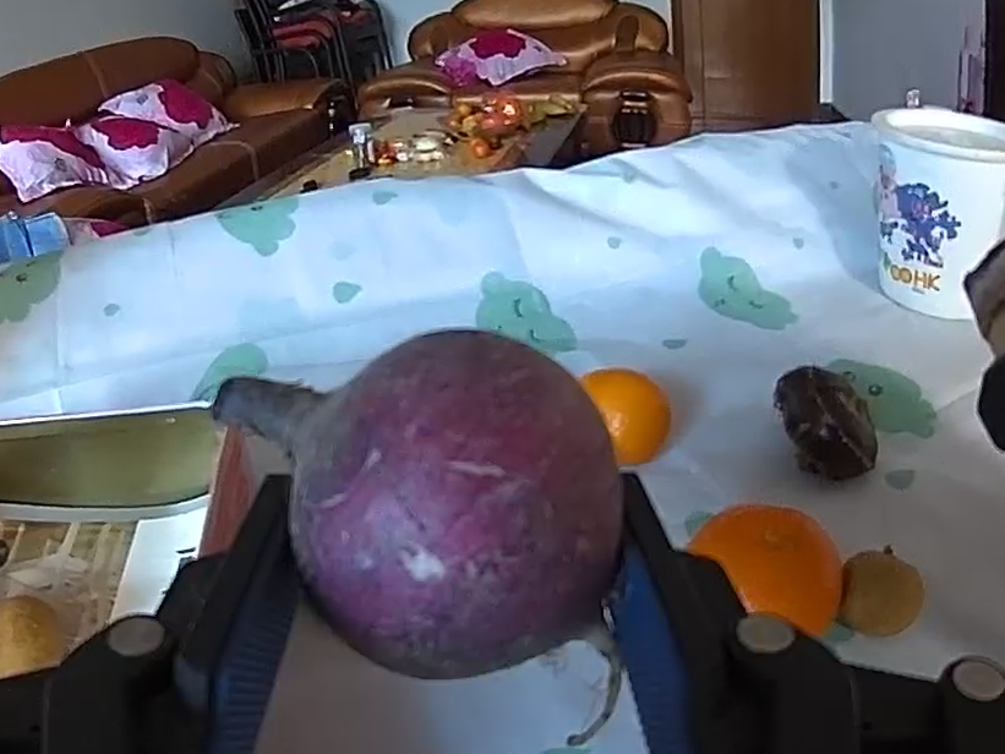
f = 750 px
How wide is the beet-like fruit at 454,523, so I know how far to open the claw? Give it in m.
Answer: Roughly 0.043 meters.
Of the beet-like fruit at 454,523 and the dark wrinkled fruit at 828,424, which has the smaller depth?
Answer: the beet-like fruit
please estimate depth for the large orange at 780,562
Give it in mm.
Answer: 172 millimeters or so.
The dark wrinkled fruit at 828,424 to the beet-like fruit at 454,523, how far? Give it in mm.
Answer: 195 millimeters or so.
